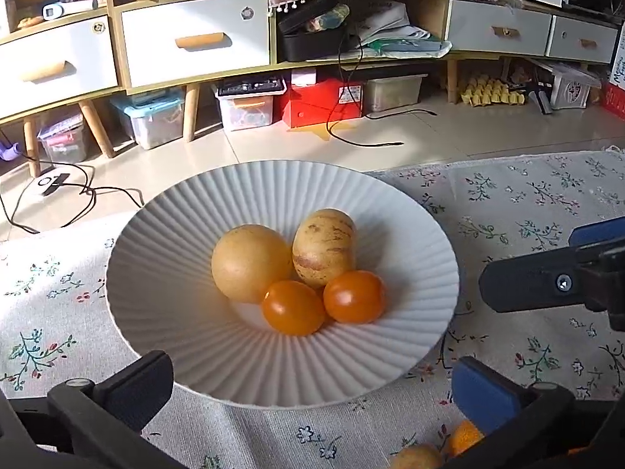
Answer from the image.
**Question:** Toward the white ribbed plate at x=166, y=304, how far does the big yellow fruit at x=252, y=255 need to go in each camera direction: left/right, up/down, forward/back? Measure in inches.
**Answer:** left: 1.9 inches / down: 1.1 inches / back: 0.4 inches

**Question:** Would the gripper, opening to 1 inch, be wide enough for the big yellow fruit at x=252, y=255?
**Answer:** no

